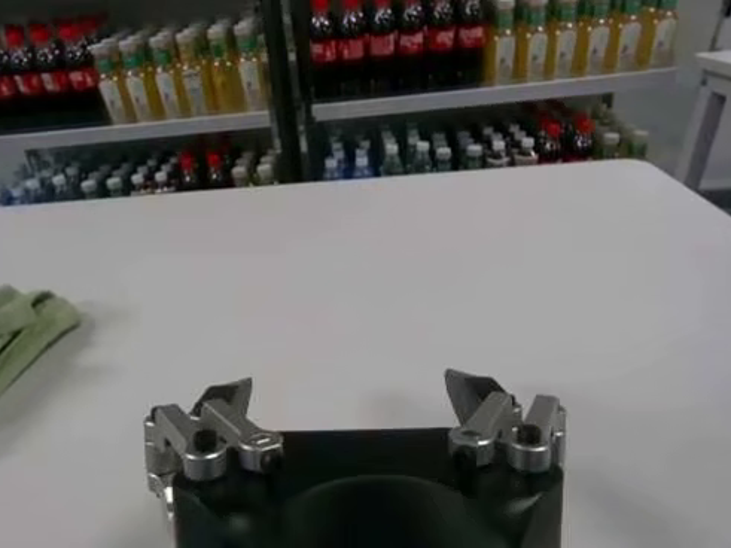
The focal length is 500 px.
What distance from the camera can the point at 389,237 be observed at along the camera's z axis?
0.471 metres

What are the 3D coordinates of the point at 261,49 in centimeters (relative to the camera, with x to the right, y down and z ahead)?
(-23.6, -50.4, 110.2)

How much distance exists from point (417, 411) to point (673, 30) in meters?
1.295

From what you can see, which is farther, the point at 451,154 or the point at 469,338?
the point at 451,154

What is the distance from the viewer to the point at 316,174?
1.280 m

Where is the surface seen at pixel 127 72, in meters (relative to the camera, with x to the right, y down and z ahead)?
(-0.593, -0.501, 1.195)

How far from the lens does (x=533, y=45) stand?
118.4cm

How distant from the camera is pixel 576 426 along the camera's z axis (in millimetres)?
277

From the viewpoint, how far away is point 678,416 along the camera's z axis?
279 mm

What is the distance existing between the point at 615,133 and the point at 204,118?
3.538ft

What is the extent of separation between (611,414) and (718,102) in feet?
3.578

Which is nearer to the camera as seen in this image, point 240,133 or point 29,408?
point 29,408

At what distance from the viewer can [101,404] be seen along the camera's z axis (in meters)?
0.309

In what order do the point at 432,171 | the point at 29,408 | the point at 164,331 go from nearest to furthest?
the point at 29,408 < the point at 164,331 < the point at 432,171

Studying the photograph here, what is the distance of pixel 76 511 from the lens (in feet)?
0.807

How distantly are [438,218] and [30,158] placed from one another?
59.48 inches

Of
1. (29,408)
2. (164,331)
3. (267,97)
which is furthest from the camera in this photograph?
(267,97)

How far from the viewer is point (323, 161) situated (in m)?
1.352

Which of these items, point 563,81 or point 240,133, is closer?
point 563,81

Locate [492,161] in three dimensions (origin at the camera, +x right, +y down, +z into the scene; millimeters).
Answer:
(324, -290, 1296)

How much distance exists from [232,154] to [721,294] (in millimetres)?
1275

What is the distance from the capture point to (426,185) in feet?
1.854

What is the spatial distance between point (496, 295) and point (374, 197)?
0.699ft
